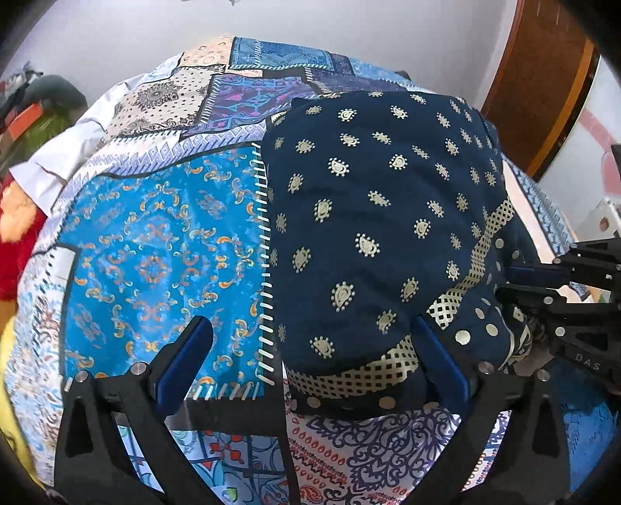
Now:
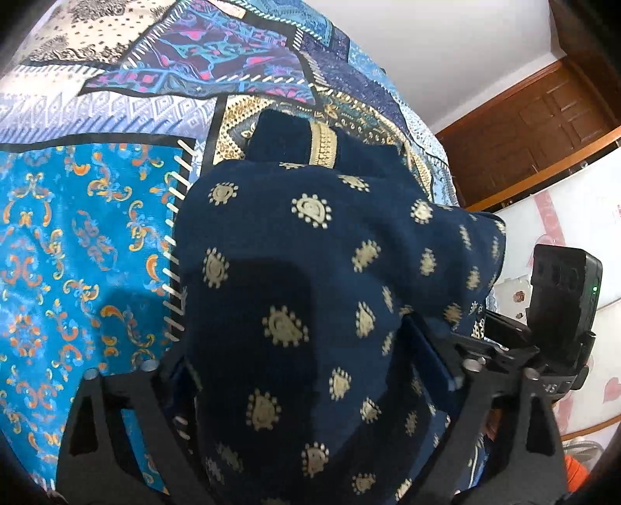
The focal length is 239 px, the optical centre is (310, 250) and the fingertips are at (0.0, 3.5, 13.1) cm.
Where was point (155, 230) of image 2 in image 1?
[250, 190]
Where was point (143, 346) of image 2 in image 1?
[245, 257]
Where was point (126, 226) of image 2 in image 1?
[231, 192]
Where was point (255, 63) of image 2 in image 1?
[282, 98]
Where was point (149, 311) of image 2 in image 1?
[250, 234]
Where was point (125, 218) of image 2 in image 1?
[230, 188]
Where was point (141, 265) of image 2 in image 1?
[243, 209]
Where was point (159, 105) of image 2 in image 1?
[234, 131]
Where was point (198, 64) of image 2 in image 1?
[247, 110]
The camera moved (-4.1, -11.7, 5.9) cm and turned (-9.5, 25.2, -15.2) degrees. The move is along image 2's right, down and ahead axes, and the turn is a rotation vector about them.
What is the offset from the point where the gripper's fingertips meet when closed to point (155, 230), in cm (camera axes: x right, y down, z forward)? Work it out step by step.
Match in image 1: (250, 190)
Lens distortion: large, but it has little effect on this depth
Corrected for the turn = (250, 190) rotated by (9.5, -25.2, 15.2) degrees = (138, 89)
Shift in y = 89 - 230 = -141 px
Pixels from centre = 89 - 250 = -161 px
Depth = (focal length * move down - pixels from centre * move ahead) / shift = (239 * (-11.7) - (-161) * 5.9) / (-141) = (-2796.3 - (-949.9)) / (-141) = -1846.4 / (-141) = 13.1 cm
Right of the camera: about -10.1 cm
Down from the camera: about -1.3 cm
From the fingertips = (right, down, depth) - fingertips = (-10.1, -1.3, 13.1) - (0.0, 3.5, 13.1) = (-10.1, -4.8, 0.0) cm
Would the fingertips close on that exact spot? no
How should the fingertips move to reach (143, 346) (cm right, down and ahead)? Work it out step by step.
Match in image 1: (245, 257)
Lens distortion: too large to triangulate
Depth by eye: about 11.5 cm
Right of the camera: about -10.6 cm
Down from the camera: about 6.1 cm
From the fingertips = (right, down, depth) - fingertips = (-10.6, 6.1, 11.5) - (0.0, 3.5, 13.1) = (-10.6, 2.6, -1.6) cm
Would the fingertips close on that exact spot? no
